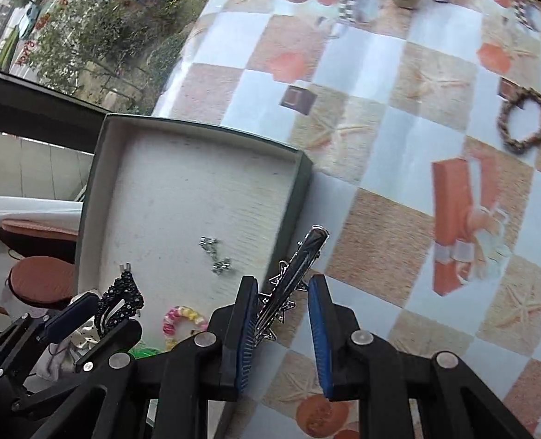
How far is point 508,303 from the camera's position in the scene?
14.9 centimetres

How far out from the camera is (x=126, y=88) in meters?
1.645

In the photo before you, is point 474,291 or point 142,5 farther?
point 142,5

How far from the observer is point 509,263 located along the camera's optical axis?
0.494 feet

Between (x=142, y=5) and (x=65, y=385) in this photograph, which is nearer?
(x=65, y=385)

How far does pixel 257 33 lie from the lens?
0.227 m

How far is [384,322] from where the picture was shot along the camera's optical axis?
18.5 centimetres

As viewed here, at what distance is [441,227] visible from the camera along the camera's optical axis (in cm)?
17.3

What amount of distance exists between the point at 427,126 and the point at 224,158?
6.39 inches

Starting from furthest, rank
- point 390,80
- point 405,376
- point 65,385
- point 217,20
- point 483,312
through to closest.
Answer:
point 217,20, point 390,80, point 483,312, point 65,385, point 405,376

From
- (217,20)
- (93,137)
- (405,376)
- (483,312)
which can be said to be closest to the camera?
(405,376)

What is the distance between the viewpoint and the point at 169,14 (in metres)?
1.490

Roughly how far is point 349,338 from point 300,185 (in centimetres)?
12.4

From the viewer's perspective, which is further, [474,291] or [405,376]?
[474,291]

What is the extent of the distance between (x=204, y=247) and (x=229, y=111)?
0.118 meters

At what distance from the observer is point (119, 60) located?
5.508ft

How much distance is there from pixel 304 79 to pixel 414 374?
217 mm

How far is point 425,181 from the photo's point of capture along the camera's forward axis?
7.02 inches

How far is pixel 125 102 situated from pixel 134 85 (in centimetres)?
13.1

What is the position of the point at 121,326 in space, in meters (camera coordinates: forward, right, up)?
(0.158, -0.098, -0.070)

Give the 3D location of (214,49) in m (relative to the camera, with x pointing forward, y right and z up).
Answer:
(0.244, -0.058, 0.169)

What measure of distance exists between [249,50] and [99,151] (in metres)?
0.181

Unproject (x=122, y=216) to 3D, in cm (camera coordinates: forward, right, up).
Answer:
(27.5, -15.9, 0.2)
